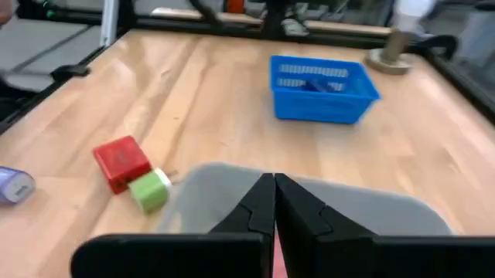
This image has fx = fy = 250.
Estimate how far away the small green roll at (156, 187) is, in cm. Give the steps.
Physical size ≈ 3.6 cm
Edge pixels: (135, 199), (169, 181)
Size in the image = √((169 − 135)² + (199 − 181)²) = 38 px
Depth = focal length × physical size ÷ size in the image = 250 × 3.6 ÷ 38 = 23.7 cm
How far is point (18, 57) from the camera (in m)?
2.117
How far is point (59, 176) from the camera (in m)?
0.281
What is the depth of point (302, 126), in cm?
37.4
